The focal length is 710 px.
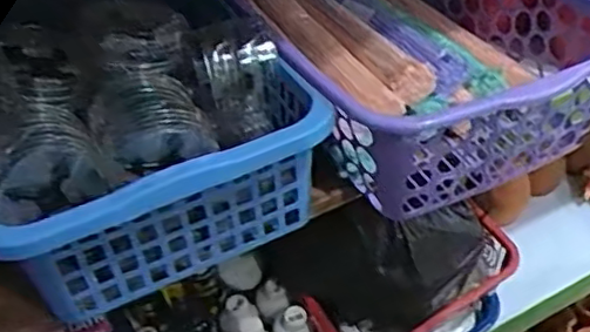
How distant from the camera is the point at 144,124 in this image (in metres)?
0.566

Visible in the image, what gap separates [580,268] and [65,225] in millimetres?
898

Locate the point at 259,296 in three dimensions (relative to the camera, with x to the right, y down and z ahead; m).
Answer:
(-0.049, 0.181, 0.998)

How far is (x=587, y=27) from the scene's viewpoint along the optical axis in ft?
2.323

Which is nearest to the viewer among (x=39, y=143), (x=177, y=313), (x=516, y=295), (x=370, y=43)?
(x=39, y=143)

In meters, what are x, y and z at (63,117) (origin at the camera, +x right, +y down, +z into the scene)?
(-0.189, -0.040, 0.587)

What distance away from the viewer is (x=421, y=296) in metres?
0.911

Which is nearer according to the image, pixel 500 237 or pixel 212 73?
pixel 212 73

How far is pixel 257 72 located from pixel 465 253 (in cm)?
39.6

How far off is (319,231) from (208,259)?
0.906 ft

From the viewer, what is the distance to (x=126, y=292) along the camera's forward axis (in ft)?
2.100

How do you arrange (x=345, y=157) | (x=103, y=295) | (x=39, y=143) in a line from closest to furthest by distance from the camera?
(x=39, y=143)
(x=103, y=295)
(x=345, y=157)

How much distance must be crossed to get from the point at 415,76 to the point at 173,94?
253mm

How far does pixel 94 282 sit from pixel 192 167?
0.145 m

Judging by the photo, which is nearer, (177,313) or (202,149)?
(202,149)

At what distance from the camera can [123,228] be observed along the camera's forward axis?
1.893 feet

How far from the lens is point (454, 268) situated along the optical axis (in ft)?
2.898

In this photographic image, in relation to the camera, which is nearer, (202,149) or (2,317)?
(202,149)

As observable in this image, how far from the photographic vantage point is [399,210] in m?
0.688

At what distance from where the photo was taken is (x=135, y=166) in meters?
0.576

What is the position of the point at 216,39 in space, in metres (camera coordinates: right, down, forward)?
(-0.071, -0.114, 0.640)

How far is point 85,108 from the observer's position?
596 mm

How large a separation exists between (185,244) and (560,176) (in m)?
0.864
